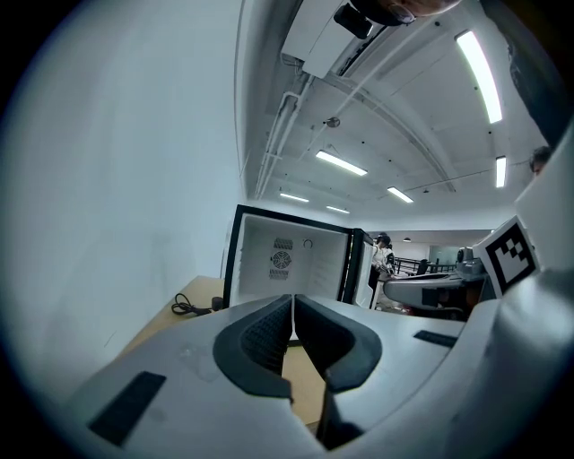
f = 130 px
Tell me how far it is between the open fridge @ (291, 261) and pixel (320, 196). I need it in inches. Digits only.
196.2

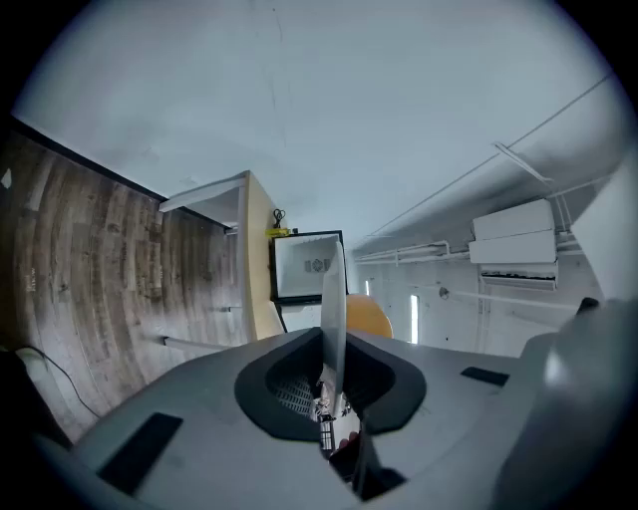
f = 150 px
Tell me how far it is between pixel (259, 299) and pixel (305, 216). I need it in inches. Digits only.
40.4

